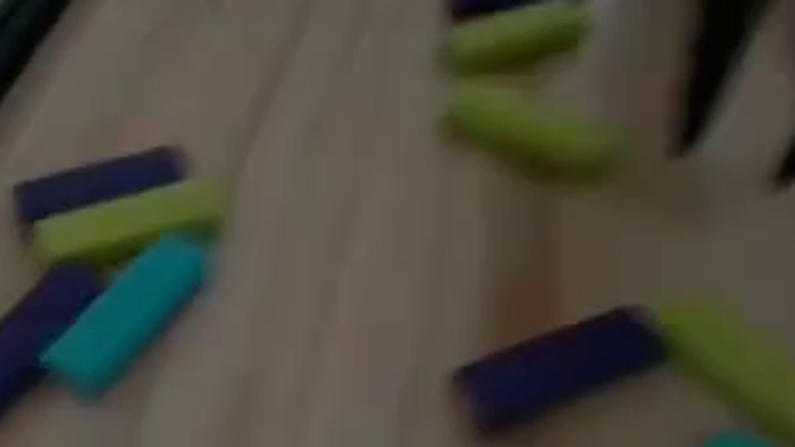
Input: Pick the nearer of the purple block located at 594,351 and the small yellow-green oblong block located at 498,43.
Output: Between the purple block located at 594,351 and the small yellow-green oblong block located at 498,43, the one closer to the camera is the purple block.
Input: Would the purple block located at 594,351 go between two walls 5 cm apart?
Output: yes
